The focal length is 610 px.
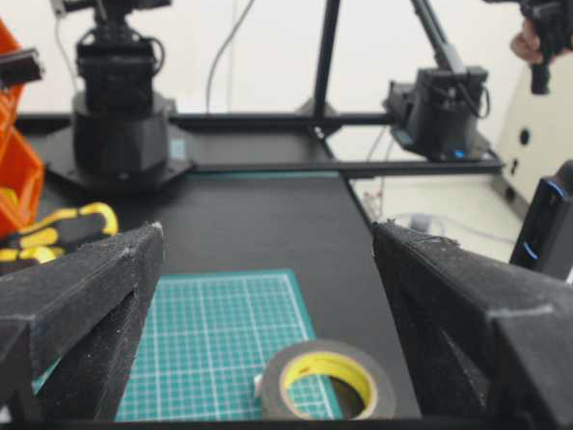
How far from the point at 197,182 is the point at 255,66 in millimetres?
1326

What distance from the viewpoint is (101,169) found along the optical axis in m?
0.814

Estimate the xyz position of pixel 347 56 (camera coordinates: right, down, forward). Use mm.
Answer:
(212, -551, 2125)

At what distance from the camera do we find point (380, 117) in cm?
106.0

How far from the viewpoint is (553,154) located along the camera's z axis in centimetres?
239.4

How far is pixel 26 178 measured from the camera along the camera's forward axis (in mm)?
534

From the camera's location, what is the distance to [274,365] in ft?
1.833

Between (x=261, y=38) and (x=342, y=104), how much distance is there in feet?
1.280

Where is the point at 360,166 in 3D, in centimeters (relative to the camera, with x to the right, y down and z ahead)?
(11.1, -7.3, 92.3)

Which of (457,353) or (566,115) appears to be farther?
(566,115)

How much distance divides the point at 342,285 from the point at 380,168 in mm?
278

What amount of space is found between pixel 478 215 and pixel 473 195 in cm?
15.0

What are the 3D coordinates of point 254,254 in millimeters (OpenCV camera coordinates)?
(-39, 47, 737)

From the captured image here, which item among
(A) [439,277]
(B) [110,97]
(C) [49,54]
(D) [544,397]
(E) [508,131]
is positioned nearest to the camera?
(D) [544,397]

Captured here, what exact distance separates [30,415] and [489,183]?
2677mm

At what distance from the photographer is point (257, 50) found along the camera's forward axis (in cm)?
206.6

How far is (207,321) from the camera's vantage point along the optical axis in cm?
63.7

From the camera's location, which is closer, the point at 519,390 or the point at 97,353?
the point at 519,390

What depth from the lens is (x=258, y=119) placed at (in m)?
1.010

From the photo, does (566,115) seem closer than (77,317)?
No

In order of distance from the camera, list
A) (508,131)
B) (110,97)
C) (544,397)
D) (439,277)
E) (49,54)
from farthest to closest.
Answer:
1. (508,131)
2. (49,54)
3. (110,97)
4. (439,277)
5. (544,397)

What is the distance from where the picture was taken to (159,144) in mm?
835

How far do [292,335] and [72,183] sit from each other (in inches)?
14.38
